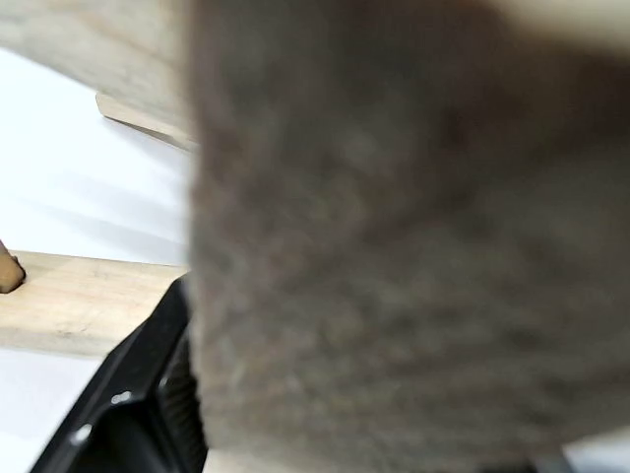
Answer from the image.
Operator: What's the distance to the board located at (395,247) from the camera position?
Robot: 0.039 m
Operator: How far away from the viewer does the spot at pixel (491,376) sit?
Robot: 0.041 m
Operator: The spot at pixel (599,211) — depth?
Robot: 0.031 m
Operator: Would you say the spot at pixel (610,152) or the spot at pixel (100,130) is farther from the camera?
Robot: The spot at pixel (100,130)
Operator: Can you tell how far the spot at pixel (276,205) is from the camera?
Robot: 0.041 m
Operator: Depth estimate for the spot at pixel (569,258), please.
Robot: 0.034 m
